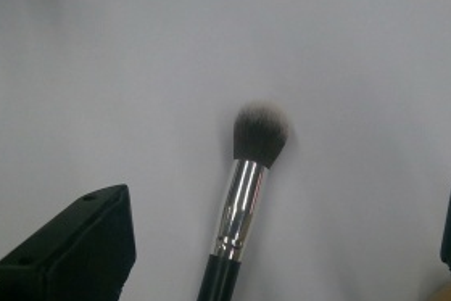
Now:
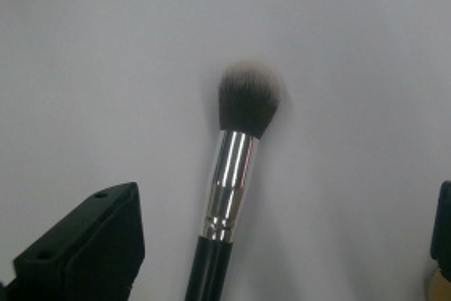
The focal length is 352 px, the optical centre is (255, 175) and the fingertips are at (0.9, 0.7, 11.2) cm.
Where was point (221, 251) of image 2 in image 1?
[230, 269]
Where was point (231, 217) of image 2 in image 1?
[240, 238]
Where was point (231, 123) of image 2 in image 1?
[244, 152]
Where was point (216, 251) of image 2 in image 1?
[225, 269]
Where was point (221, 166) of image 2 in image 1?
[233, 191]
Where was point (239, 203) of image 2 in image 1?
[248, 226]
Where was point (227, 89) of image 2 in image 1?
[243, 123]
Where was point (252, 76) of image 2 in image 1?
[265, 113]
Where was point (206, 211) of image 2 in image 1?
[218, 232]
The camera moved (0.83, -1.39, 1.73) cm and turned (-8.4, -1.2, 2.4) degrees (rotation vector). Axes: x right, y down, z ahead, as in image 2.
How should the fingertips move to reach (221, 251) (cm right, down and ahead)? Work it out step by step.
Same point in image 1: (230, 269)
Lens distortion: small
Corrected for the turn = (230, 269) rotated by (8.4, 1.2, -2.4) degrees = (241, 216)
Shift in y = 216 - 251 = -35 px
Pixels from centre = 216 - 175 = 41 px
Depth = (focal length * move down - pixels from centre * move ahead) / shift = (352 * (-1.39) - 41 * 1.73) / (-35) = (-489.28 - 70.93) / (-35) = -560.21 / (-35) = 16.0 cm
Right of the camera = (x - centre x) * depth / focal length = (221 - 255) * 16.0 / 352 = -1.5 cm
Down from the camera = (y - centre y) * depth / focal length = (251 - 175) * 16.0 / 352 = 3.5 cm
Offset = (right, down, depth) - fingertips = (-1.5, 3.5, 16.0) - (0.9, 0.7, 11.2) = (-2.4, 2.8, 4.8) cm
Is that point where the fingertips would close? no
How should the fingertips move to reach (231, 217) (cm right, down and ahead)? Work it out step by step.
Same point in image 1: (240, 238)
Lens distortion: small
Corrected for the turn = (240, 238) rotated by (8.4, 1.2, -2.4) degrees = (249, 186)
Shift in y = 186 - 217 = -31 px
Pixels from centre = 186 - 175 = 11 px
Depth = (focal length * move down - pixels from centre * move ahead) / shift = (352 * (-1.39) - 11 * 1.73) / (-31) = (-489.28 - 19.03) / (-31) = -508.31 / (-31) = 16.4 cm
Right of the camera = (x - centre x) * depth / focal length = (231 - 255) * 16.4 / 352 = -1.1 cm
Down from the camera = (y - centre y) * depth / focal length = (217 - 175) * 16.4 / 352 = 2.0 cm
Offset = (right, down, depth) - fingertips = (-1.1, 2.0, 16.4) - (0.9, 0.7, 11.2) = (-2.0, 1.3, 5.2) cm
Is that point where the fingertips would close? no
